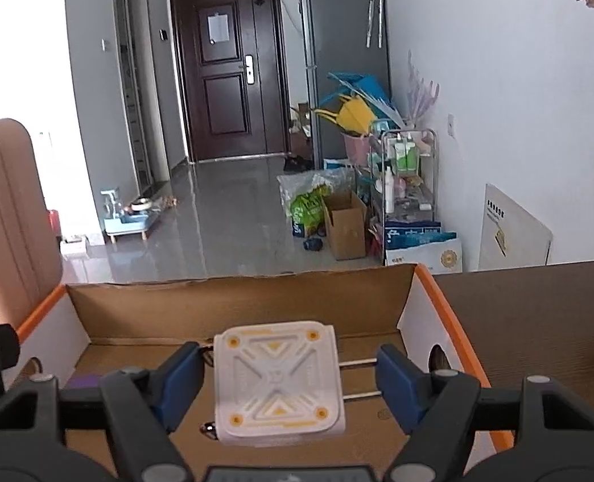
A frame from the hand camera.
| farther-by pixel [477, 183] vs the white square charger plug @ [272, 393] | 1.27 m |
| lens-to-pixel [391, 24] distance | 2.38 m |
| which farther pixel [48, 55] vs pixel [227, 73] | pixel [227, 73] |
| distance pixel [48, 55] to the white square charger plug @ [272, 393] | 2.78 m |
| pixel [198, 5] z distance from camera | 3.94 m |
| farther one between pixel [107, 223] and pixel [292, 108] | pixel [292, 108] |
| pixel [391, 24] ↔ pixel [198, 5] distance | 2.53 m |
